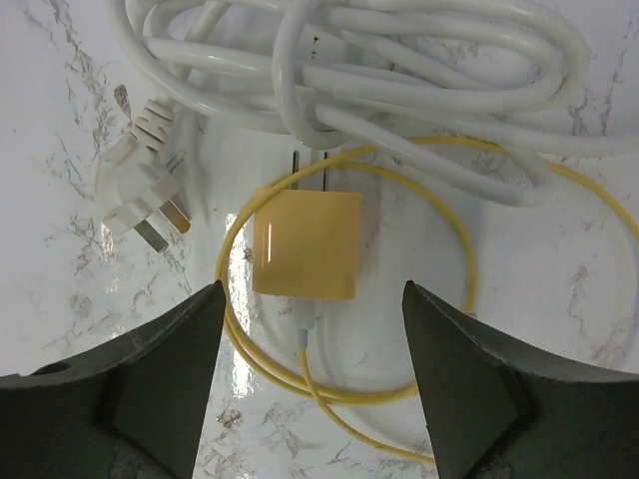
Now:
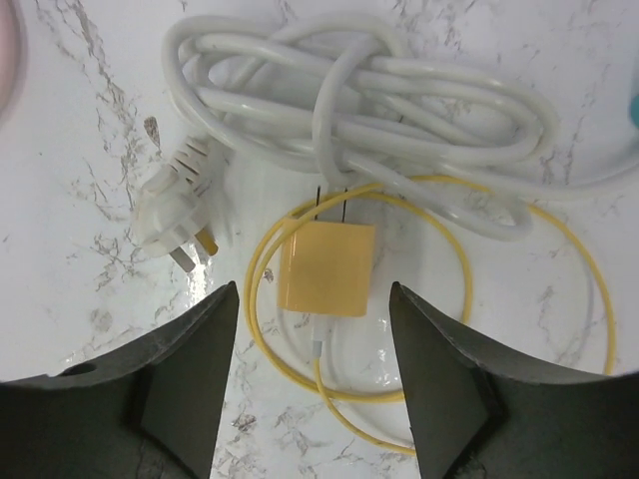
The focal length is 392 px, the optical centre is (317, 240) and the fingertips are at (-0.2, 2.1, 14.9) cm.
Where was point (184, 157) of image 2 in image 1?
[144, 122]
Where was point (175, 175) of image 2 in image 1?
[133, 142]
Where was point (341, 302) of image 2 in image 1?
[325, 283]
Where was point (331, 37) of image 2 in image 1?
out of view
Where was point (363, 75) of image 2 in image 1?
[338, 12]
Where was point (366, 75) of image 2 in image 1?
[342, 12]
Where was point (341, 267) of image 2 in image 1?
[322, 242]
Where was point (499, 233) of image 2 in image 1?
[515, 196]
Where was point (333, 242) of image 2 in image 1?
[313, 214]
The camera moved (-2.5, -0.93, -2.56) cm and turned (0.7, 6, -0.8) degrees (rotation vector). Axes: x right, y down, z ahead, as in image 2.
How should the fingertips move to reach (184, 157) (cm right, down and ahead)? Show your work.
In image 1: (144, 122)
Lens distortion: small
Corrected for the turn = (144, 122) rotated by (-0.7, -6, 0.8) degrees = (95, 118)
Shift in x = 95 - 184 = -89 px
Pixels from centre = 95 - 317 = -222 px
Depth = (focal length * move right - pixels from centre * move ahead) / shift = (392 * (-2.5) - (-222) * (-2.56)) / (-89) = (-980 - 568.32) / (-89) = -1548.32 / (-89) = 17.4 cm
Right of the camera = (x - centre x) * depth / focal length = (184 - 317) * 17.4 / 392 = -5.9 cm
Down from the camera = (y - centre y) * depth / focal length = (157 - 240) * 17.4 / 392 = -3.7 cm
From the fingertips = (right, down, depth) - fingertips = (-5.9, -3.7, 17.4) - (-0.2, 2.1, 14.9) = (-5.7, -5.8, 2.5) cm
Is that point where the fingertips would close? no
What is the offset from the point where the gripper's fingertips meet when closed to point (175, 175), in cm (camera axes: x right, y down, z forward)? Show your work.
In image 1: (133, 142)
Lens distortion: small
Corrected for the turn = (133, 142) rotated by (-0.7, -6, 0.8) degrees = (82, 139)
Shift in x = 82 - 175 = -93 px
Pixels from centre = 82 - 317 = -235 px
Depth = (focal length * move right - pixels from centre * move ahead) / shift = (392 * (-2.5) - (-235) * (-2.56)) / (-93) = (-980 - 601.6) / (-93) = -1581.6 / (-93) = 17.0 cm
Right of the camera = (x - centre x) * depth / focal length = (175 - 317) * 17.0 / 392 = -6.2 cm
Down from the camera = (y - centre y) * depth / focal length = (175 - 240) * 17.0 / 392 = -2.8 cm
From the fingertips = (right, down, depth) - fingertips = (-6.2, -2.8, 17.0) - (-0.2, 2.1, 14.9) = (-6.0, -4.9, 2.1) cm
Is that point where the fingertips would close? no
